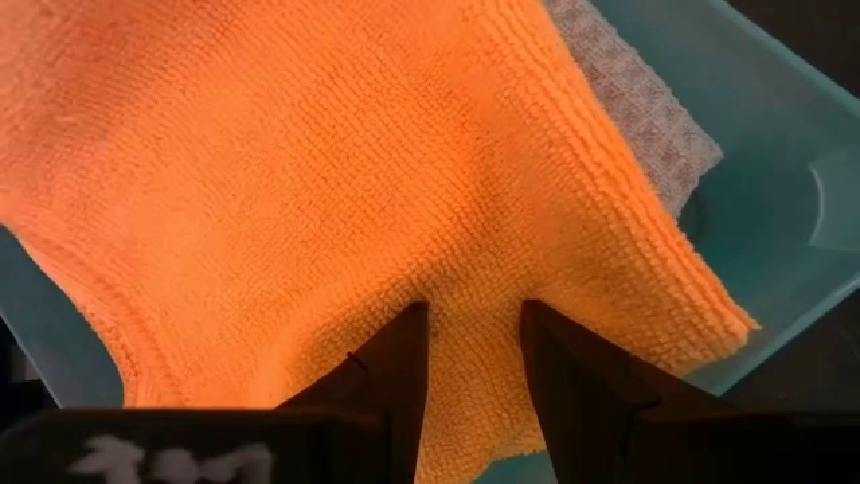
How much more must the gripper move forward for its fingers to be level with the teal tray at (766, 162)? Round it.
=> The teal tray at (766, 162) is 4 centimeters ahead.
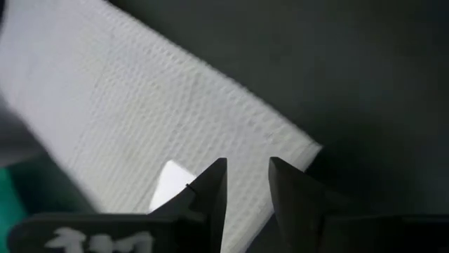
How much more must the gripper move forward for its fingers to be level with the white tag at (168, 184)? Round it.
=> The white tag at (168, 184) is 7 centimeters ahead.
